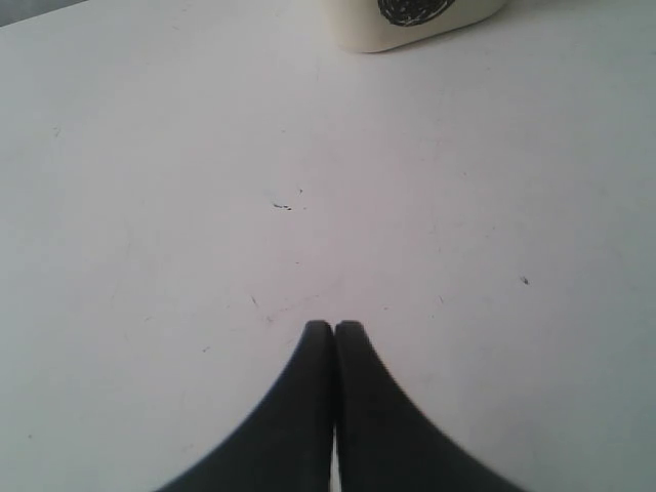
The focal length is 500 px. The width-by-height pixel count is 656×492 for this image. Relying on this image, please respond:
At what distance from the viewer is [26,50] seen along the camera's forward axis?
1.958 ft

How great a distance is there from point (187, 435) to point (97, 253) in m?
0.15

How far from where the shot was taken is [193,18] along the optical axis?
558 millimetres

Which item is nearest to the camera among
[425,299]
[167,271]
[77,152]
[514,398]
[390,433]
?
[390,433]

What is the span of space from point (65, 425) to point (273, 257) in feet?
0.43

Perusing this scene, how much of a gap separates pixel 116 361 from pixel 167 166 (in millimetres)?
161

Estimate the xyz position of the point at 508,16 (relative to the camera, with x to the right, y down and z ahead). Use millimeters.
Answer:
(149, -168, 414)

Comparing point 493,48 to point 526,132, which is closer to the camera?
point 526,132

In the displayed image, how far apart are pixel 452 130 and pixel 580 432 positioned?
0.20m

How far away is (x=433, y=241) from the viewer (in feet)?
0.90

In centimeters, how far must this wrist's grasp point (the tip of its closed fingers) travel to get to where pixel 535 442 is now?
12.1

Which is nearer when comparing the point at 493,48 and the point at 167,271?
the point at 167,271

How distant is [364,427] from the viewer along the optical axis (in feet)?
0.24

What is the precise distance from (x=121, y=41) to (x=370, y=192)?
39.3 cm

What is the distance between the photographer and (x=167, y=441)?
22.9 centimetres

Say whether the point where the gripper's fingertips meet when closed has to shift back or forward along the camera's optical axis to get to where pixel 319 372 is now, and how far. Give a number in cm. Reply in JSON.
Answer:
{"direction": "back", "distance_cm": 2.9}

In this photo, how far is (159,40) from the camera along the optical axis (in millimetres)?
537

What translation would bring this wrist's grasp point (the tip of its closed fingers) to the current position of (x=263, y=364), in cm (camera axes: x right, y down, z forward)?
(-3.2, 3.7, 12.6)

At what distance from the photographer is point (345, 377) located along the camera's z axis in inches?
3.52

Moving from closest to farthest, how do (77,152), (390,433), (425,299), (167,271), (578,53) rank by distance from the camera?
(390,433) → (425,299) → (167,271) → (578,53) → (77,152)

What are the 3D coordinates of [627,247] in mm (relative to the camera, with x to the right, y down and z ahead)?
(146, 12, 247)

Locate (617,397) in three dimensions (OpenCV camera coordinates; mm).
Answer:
(115, 68, 200)

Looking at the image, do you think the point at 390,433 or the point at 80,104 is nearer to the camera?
the point at 390,433

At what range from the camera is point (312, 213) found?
311 millimetres

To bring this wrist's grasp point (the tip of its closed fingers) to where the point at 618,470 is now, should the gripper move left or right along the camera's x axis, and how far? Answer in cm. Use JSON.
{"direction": "right", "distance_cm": 10.3}

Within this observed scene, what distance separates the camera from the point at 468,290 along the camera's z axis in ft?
0.82

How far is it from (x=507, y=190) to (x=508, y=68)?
12.7 centimetres
